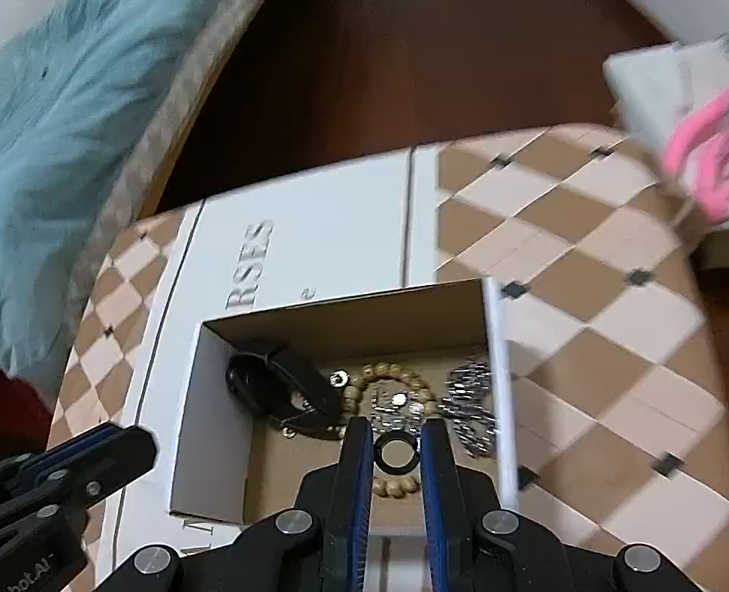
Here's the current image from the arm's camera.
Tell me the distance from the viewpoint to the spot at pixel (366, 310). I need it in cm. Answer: 25.4
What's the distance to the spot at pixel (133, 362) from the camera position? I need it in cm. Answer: 39.0
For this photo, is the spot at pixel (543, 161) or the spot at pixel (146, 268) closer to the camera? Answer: spot at pixel (543, 161)
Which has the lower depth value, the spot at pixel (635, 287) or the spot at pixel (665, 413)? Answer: spot at pixel (665, 413)
